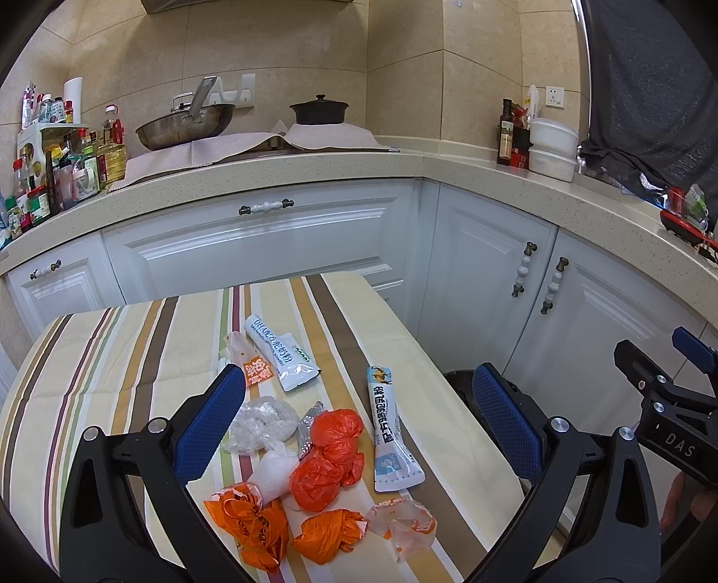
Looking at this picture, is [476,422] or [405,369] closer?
[476,422]

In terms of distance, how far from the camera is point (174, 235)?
486 mm

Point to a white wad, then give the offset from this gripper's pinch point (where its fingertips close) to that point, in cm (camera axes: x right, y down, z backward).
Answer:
[275, 473], offset (-6.7, 11.2, -4.7)

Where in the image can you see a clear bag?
(262, 422)

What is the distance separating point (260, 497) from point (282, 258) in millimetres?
536

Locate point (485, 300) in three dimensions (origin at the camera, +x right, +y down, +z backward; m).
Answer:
(0.296, 0.024, -0.608)

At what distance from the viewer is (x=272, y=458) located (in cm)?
18.8

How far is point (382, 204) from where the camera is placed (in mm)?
688

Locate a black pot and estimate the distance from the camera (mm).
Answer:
[319, 109], 708 mm

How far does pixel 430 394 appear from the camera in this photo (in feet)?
0.966

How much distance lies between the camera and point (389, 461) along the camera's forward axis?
0.692 ft

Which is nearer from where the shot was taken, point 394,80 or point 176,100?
point 176,100

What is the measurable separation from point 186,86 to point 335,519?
1.249 meters

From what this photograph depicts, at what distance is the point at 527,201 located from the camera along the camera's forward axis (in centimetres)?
41.9

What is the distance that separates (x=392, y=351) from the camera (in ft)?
1.168

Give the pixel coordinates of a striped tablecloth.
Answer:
(112, 358)

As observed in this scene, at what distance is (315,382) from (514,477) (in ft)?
0.803

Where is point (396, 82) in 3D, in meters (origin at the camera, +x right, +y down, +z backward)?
(0.137, -0.774, -0.814)

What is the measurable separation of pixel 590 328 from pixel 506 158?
24.97 inches

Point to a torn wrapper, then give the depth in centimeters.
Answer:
(404, 525), 14.1 centimeters

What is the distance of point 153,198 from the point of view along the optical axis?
1.352ft

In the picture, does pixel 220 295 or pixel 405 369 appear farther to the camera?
pixel 220 295

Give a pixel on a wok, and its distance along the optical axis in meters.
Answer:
(184, 123), 0.499 meters
